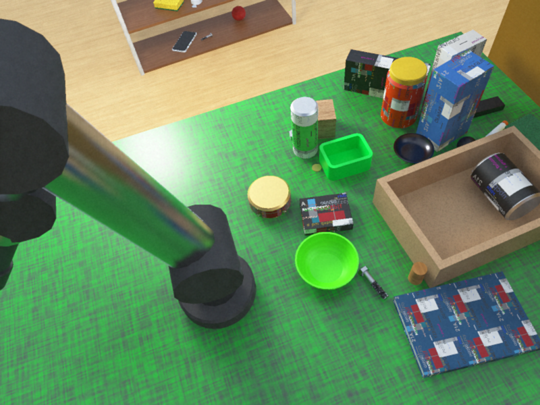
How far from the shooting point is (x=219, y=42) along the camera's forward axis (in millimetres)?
2208

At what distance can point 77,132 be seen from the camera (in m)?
0.423

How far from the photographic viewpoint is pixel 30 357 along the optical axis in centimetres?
77.4

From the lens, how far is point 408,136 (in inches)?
37.92

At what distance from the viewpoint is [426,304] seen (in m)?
0.753

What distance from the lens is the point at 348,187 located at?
91.8 cm

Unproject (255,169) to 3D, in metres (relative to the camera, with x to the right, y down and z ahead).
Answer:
(-0.031, -0.071, 0.964)

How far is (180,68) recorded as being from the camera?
84.33 inches

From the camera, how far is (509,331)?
718 mm

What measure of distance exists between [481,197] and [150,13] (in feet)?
5.583

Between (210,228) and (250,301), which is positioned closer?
(210,228)

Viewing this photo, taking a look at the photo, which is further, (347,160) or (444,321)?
(347,160)

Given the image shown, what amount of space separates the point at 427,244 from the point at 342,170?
0.238 meters

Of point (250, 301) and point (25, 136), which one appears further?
point (250, 301)

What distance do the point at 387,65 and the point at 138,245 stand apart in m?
0.687

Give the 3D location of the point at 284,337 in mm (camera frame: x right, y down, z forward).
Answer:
(24, 227, 758)

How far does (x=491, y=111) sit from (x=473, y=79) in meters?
0.213
